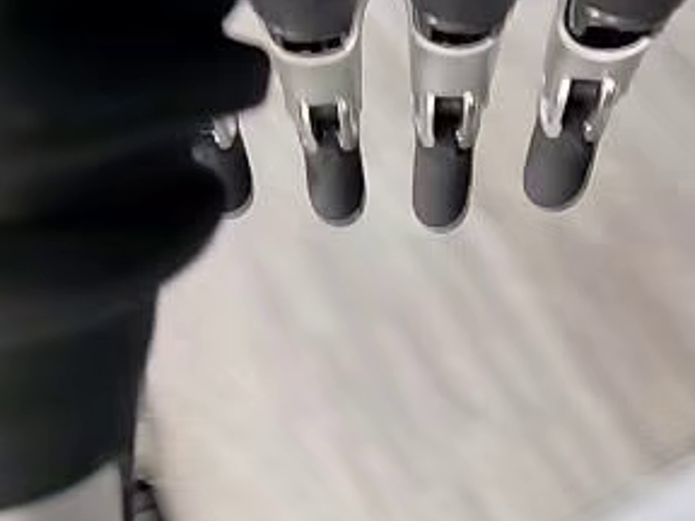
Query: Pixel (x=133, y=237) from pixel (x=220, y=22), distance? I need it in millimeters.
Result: 19 millimeters
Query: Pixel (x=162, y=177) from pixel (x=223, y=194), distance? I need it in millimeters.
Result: 13 millimeters
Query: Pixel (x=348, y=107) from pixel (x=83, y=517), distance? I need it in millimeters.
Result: 131 millimeters
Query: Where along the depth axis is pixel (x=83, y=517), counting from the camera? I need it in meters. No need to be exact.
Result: 0.10 meters
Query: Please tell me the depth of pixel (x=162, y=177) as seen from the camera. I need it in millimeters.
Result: 69 millimeters
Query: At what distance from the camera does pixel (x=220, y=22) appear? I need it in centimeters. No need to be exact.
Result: 7 centimeters
